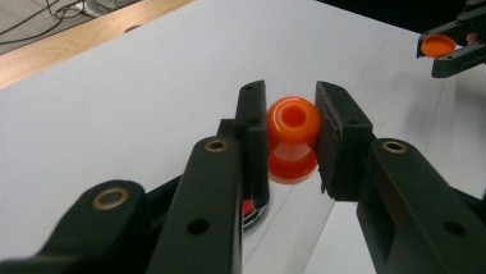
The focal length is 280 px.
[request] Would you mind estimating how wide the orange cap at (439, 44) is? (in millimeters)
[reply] I'd say 29 millimeters.
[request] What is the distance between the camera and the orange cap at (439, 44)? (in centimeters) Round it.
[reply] 25 centimeters.
